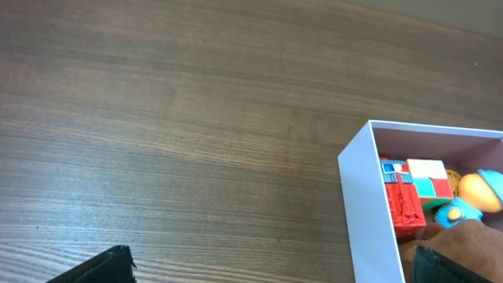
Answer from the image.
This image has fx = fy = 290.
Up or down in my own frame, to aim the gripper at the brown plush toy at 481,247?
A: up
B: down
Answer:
B
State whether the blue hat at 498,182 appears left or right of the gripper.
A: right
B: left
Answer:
A
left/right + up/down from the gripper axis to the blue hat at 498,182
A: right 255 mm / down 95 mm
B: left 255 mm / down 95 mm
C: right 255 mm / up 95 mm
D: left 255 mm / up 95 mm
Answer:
A
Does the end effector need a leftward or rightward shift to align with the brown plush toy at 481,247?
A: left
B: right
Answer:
B
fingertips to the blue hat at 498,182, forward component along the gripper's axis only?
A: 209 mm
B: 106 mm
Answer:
A
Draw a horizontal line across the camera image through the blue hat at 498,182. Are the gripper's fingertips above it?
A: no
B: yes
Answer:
A
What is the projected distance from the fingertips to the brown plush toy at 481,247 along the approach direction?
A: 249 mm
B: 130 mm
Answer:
B
